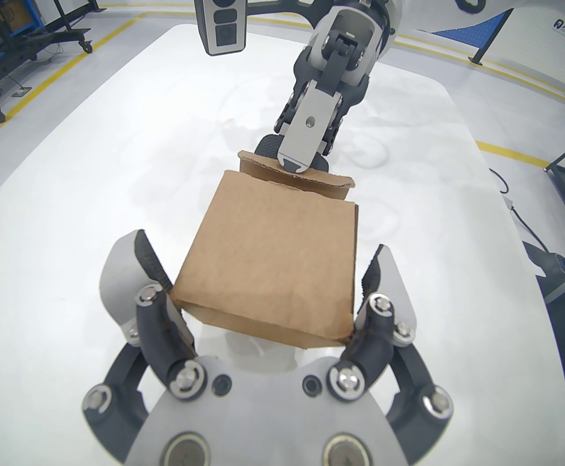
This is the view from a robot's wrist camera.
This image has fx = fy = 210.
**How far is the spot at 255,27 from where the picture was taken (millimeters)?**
About 2054 mm from the camera.

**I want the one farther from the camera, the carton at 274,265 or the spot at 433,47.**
That would be the spot at 433,47.

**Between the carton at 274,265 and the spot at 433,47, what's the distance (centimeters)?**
Around 353.5 cm, point to point.

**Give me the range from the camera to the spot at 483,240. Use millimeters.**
I'd say 226 mm.

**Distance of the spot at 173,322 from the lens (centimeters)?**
Depth: 8.0 cm.

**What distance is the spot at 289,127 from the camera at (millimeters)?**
The depth is 125 mm.

